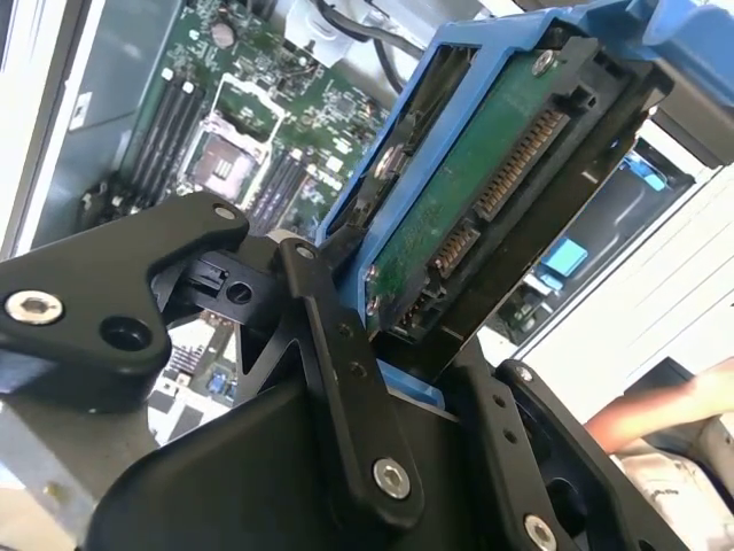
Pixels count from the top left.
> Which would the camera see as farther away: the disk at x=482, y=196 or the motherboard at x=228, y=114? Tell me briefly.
The farther one is the motherboard.
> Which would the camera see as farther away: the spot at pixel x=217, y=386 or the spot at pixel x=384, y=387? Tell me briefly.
The farther one is the spot at pixel x=217, y=386.
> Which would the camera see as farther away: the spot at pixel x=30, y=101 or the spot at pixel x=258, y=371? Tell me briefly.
The farther one is the spot at pixel x=30, y=101.
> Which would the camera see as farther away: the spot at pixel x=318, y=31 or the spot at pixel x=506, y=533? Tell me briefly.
The farther one is the spot at pixel x=318, y=31.
